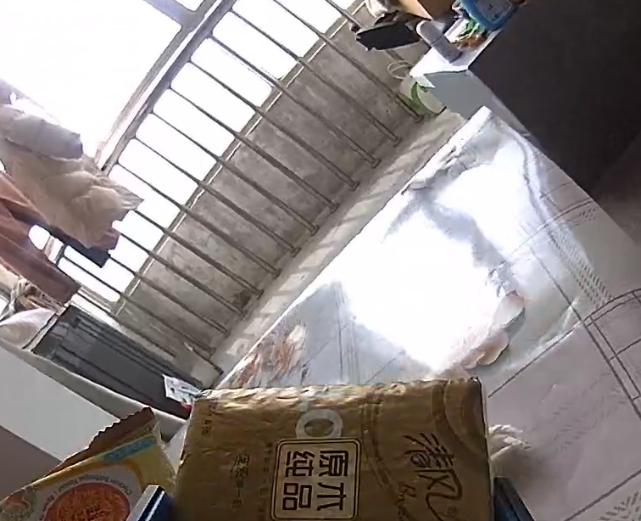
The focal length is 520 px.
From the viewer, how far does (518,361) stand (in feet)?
0.953

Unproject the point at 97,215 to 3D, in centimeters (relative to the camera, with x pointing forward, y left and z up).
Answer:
(190.1, 85.5, 19.9)

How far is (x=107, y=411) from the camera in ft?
5.276

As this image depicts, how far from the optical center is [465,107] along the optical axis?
3.977 feet

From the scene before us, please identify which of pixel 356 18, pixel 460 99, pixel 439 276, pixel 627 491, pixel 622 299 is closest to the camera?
pixel 627 491

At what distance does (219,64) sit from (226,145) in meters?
0.404

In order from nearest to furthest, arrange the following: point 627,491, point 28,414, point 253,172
point 627,491 → point 28,414 → point 253,172

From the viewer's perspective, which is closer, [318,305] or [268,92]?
[318,305]

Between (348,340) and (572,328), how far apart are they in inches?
9.71

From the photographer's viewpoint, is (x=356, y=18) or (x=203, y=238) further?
(x=203, y=238)

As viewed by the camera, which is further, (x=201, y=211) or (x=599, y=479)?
(x=201, y=211)

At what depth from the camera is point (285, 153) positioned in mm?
2504

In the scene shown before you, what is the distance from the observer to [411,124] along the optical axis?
246.5cm

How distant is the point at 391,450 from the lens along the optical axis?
0.353 ft

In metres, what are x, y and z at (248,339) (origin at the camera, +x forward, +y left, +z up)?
(2.487, 0.346, -0.378)

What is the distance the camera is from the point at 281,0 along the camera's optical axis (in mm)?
2196

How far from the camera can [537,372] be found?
0.272 m

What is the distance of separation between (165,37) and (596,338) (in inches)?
99.80

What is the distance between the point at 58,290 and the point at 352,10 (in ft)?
5.820

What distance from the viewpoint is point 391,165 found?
2.345 meters

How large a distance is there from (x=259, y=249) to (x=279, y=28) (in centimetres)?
112.5

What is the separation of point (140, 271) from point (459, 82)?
2.099 m

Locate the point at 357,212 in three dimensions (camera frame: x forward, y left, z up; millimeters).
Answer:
(2327, -162, 216)
